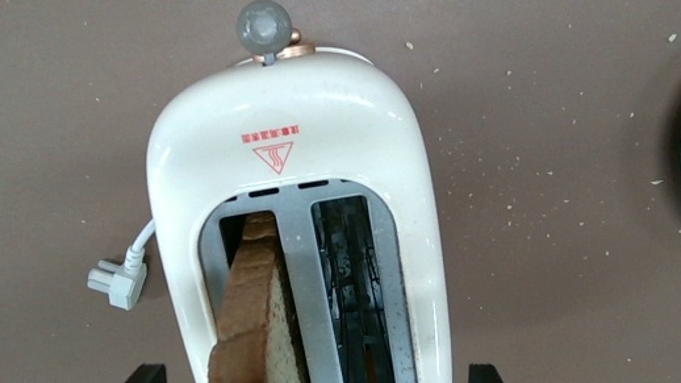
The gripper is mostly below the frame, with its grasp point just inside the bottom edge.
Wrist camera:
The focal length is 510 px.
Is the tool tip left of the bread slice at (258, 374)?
No

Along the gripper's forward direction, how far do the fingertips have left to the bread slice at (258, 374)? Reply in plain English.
Moving straight along its axis, the tool tip reaches the level of the bread slice at (258, 374) after 1.2 cm.

